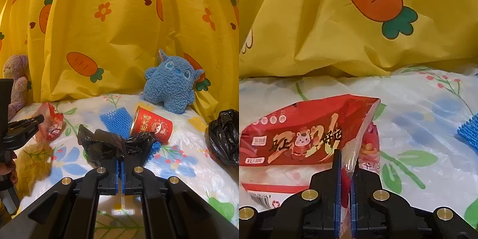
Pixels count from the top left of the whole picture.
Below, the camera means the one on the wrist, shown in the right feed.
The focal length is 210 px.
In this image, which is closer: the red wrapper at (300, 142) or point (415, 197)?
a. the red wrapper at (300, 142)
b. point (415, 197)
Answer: a
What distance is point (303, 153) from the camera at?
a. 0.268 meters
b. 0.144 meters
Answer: b
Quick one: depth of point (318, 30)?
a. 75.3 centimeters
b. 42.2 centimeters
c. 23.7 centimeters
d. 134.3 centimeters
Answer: c
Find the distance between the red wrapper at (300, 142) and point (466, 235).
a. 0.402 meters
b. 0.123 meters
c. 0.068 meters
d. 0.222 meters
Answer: b
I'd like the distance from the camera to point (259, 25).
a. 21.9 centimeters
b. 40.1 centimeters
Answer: a
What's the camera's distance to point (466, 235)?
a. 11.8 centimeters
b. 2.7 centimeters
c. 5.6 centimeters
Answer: c
